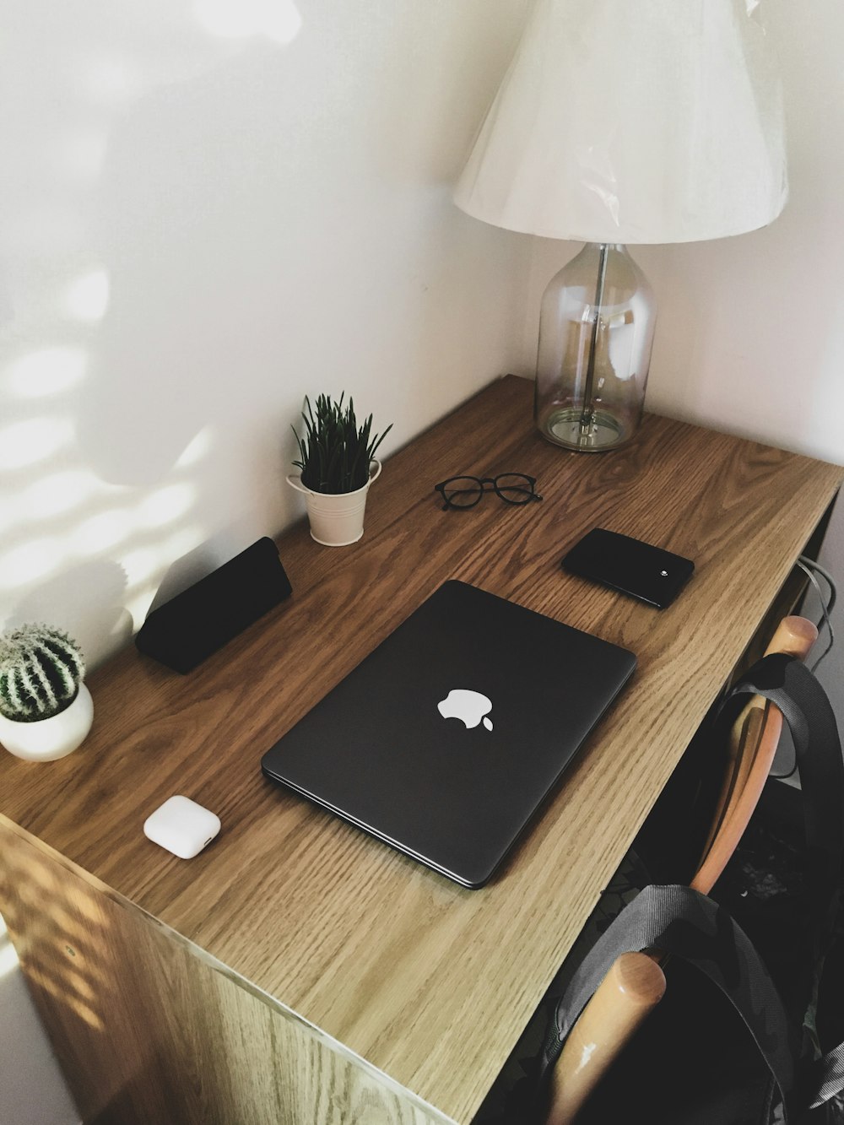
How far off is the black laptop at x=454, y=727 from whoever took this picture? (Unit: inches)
47.4
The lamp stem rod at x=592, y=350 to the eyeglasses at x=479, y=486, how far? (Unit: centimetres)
22.2
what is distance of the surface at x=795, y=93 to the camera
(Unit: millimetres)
1458
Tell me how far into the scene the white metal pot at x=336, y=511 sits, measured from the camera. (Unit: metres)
1.390
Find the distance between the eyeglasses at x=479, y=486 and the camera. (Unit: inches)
60.3
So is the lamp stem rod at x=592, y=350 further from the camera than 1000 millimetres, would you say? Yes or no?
Yes.
